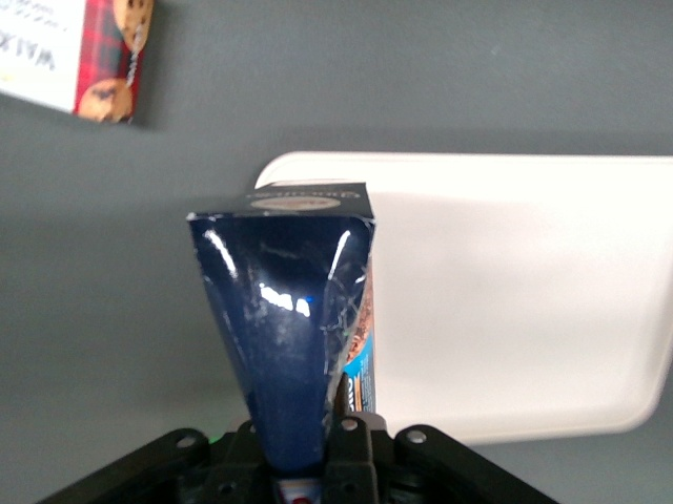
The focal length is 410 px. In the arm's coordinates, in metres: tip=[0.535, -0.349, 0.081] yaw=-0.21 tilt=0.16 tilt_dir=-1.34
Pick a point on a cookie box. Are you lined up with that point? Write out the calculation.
Cookie box: at (284, 336)
Going straight down, the gripper lands at: (308, 277)
Gap right in the image ≈ -0.003 m
Gap up in the image ≈ 0.059 m (as if seen from straight overhead; perspective puts the point's pixel below the landing spot)
Image right, in the arm's axes = (cos(yaw), sin(yaw)) = (cos(-0.21), sin(-0.21)) = (0.978, -0.208)
Image up, in the arm's axes = (-sin(yaw), cos(yaw)) = (0.208, 0.978)
Move = gap right · image right + gap up · image up = -0.003 · (0.978, -0.208) + 0.059 · (0.208, 0.978) = (0.009, 0.058) m
Target = tip + move = (0.535, -0.349) + (0.009, 0.058) = (0.544, -0.291) m
Length of the move = √(0.009² + 0.058²) = 0.059 m
Lined up (within 0.02 m)? 0.059 ≥ 0.02, so no
